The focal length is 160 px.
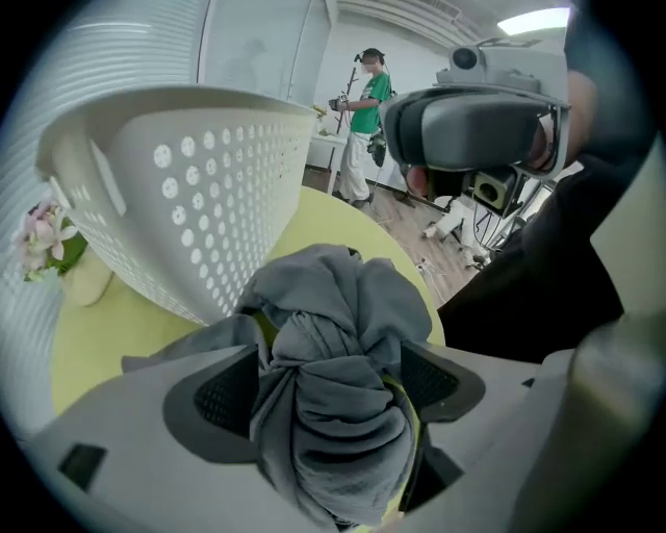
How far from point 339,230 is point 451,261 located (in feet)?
6.82

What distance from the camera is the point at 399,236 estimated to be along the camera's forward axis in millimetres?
1803

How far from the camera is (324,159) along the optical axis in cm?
261.5

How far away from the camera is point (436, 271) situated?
157.1 cm

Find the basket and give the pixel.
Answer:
(199, 199)

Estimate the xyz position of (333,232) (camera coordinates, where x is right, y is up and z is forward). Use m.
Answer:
(0.003, 0.081, 0.349)

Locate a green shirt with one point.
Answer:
(366, 113)

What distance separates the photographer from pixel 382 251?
34.6cm

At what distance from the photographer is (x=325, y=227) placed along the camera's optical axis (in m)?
0.35

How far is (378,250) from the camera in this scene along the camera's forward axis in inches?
13.60

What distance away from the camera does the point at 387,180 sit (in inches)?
107.82

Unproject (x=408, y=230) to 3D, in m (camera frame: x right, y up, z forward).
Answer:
(1.021, 0.513, 1.959)

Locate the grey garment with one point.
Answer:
(338,355)

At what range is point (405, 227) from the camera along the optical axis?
1994mm
